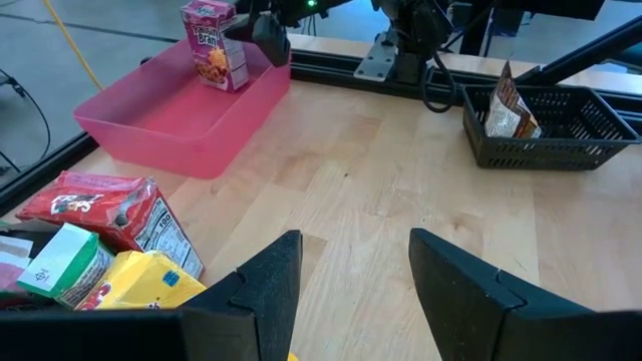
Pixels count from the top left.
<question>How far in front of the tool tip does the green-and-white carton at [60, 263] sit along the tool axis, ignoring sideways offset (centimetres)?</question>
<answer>4.0 centimetres</answer>
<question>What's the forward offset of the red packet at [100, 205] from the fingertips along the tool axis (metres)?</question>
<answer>0.079 metres</answer>
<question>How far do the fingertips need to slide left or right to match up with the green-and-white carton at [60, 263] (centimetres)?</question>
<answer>14.1 centimetres left</answer>
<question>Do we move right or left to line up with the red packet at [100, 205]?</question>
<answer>Left</answer>
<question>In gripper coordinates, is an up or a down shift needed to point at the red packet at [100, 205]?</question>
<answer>Down</answer>
